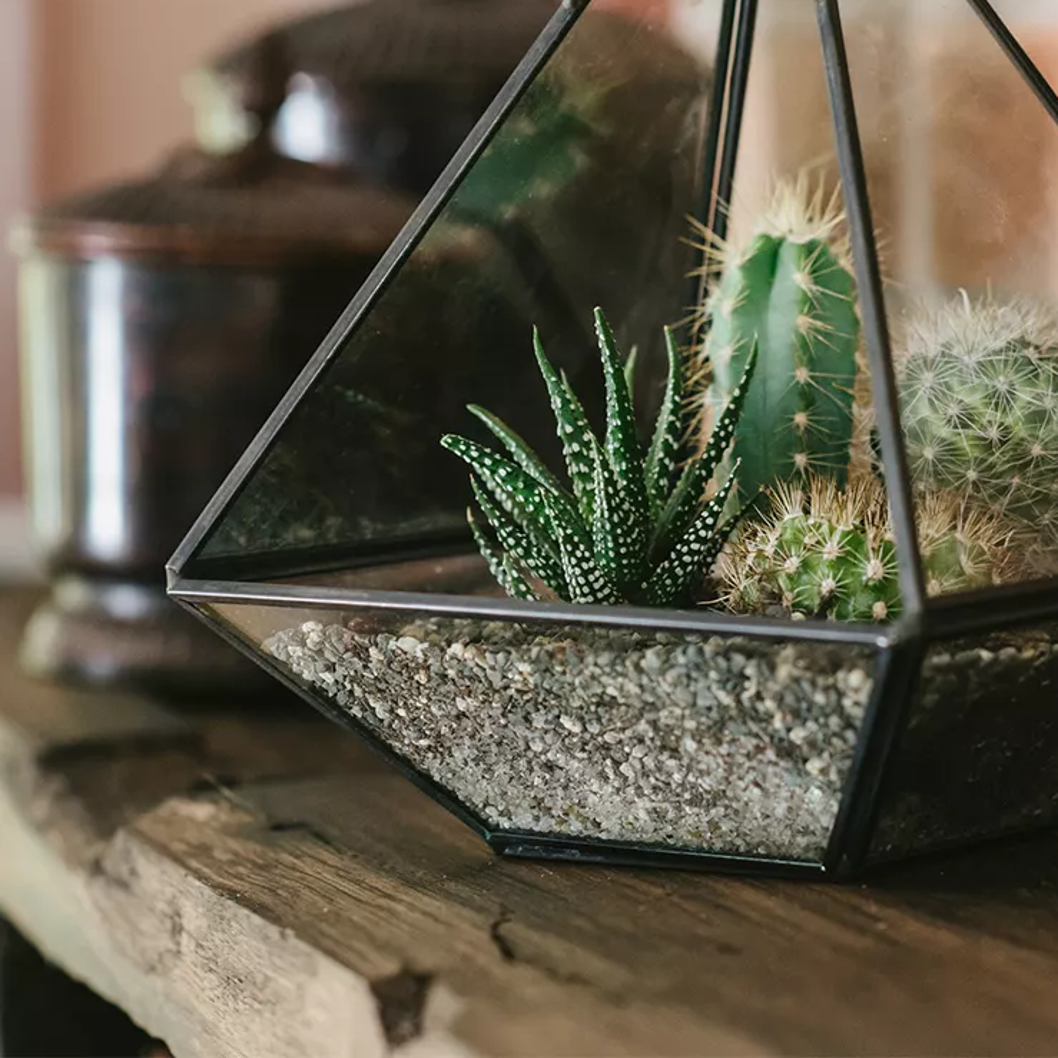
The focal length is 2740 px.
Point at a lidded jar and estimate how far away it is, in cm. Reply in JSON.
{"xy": [172, 374], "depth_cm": 77.5}
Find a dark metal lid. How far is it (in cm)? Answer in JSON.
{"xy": [228, 204], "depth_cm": 77.6}
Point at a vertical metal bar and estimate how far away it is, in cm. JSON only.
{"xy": [849, 136], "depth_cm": 57.0}
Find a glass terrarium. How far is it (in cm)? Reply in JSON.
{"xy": [769, 410], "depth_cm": 61.8}
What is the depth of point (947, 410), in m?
0.597
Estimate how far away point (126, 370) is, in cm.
77.6
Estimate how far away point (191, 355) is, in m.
0.775
